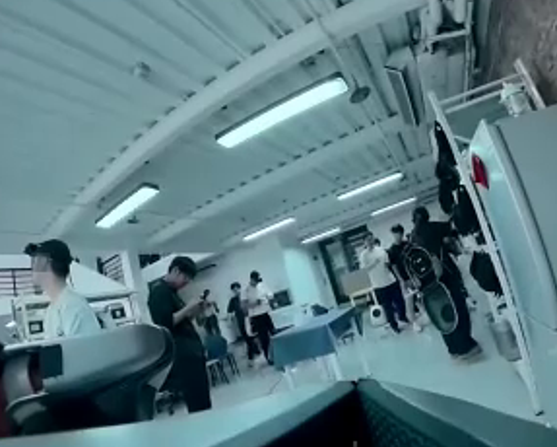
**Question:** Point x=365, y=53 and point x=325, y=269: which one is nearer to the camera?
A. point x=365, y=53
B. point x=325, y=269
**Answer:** A

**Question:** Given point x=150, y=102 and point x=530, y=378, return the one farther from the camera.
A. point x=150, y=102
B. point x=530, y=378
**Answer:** A

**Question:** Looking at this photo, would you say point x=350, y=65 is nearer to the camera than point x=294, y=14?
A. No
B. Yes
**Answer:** A

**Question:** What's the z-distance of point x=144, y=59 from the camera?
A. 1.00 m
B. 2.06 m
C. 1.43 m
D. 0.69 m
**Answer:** B

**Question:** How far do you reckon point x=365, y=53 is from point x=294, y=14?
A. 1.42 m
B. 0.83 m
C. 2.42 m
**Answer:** B

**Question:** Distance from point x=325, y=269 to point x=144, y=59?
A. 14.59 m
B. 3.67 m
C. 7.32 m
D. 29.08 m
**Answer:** B

